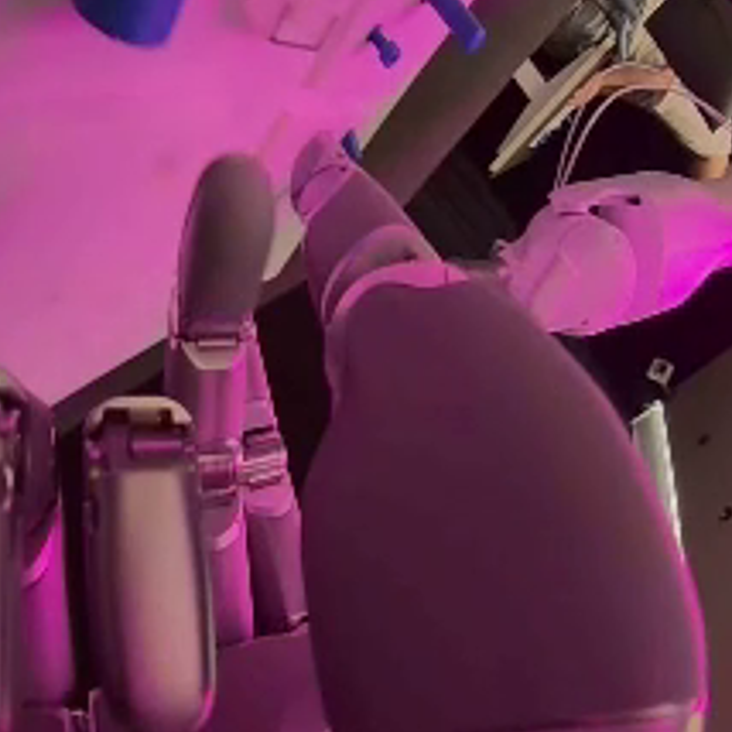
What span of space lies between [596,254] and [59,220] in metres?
0.376

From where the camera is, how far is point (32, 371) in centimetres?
24.3

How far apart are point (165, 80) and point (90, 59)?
4.1 cm

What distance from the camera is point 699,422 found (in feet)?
7.109

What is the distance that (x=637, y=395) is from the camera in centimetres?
251.7

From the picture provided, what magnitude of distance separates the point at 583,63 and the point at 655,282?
1.333m

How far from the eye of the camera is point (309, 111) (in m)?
0.279

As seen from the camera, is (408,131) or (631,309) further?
(408,131)

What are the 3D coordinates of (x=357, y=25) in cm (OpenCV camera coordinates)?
(-0.2, -15.3, 23.1)

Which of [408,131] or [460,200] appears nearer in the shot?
[408,131]

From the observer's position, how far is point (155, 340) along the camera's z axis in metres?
0.375

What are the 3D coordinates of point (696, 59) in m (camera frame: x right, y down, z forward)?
(0.989, -0.709, 1.055)

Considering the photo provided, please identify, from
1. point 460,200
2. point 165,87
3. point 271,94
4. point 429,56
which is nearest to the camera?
point 165,87

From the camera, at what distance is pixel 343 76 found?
270 mm

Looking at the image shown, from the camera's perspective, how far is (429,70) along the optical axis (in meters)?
0.393

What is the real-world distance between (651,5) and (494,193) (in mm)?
1123

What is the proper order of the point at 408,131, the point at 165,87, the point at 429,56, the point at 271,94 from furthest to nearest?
the point at 408,131, the point at 429,56, the point at 271,94, the point at 165,87

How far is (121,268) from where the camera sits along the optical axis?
24.7 centimetres

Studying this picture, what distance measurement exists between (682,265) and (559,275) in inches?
6.06

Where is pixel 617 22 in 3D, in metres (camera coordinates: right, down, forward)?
(0.754, -0.796, 1.104)

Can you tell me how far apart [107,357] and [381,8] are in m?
0.281

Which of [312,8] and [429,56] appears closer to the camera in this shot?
[312,8]

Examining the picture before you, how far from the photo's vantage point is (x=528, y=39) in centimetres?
54.9
